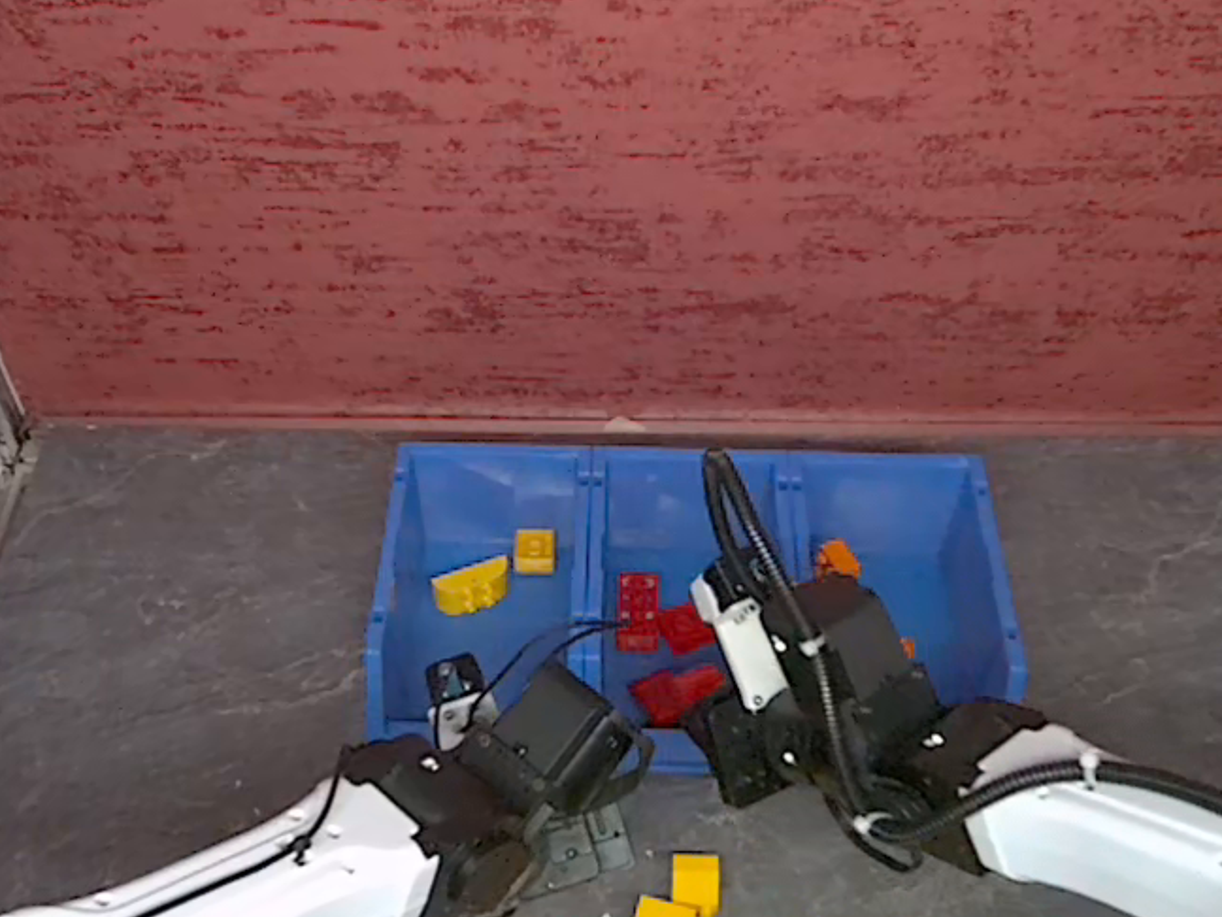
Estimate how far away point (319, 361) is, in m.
1.214
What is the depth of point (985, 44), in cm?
97.2
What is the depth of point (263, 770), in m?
1.022
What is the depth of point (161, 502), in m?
1.197
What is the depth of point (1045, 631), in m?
1.103
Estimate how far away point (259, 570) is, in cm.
113.9
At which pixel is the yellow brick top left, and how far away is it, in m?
(457, 593), 1.095 m
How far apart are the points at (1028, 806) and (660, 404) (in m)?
0.708
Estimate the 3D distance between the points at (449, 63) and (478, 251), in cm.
16.9
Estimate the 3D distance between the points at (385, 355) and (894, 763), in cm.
69.5
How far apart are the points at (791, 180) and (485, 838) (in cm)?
63.8
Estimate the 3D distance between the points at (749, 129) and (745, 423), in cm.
31.7
